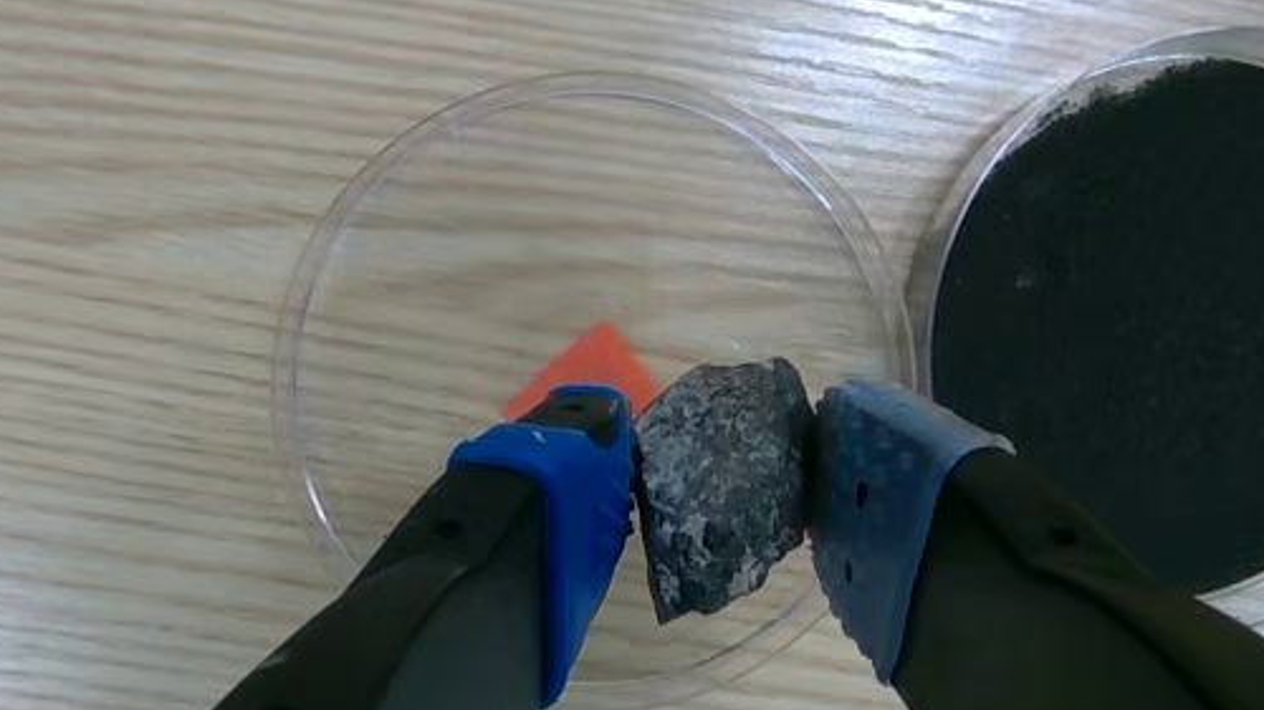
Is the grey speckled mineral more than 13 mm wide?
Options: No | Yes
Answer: Yes
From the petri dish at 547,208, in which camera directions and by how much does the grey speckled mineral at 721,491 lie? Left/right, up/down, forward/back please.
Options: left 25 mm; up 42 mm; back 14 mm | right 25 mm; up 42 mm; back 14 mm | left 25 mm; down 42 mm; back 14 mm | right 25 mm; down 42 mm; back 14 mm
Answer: right 25 mm; down 42 mm; back 14 mm
